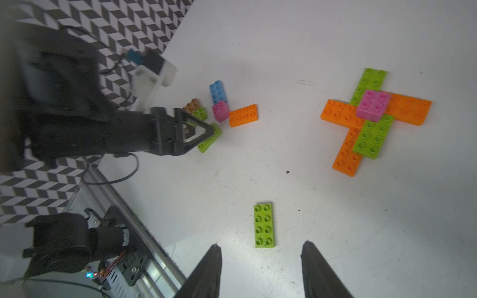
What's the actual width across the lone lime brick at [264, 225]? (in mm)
Approximately 31 mm.
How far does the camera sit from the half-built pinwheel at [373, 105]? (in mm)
I'd estimate 232 mm.
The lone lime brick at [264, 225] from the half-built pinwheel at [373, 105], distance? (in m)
Around 0.226 m.
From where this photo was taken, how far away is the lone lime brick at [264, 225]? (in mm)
That's 262 mm.
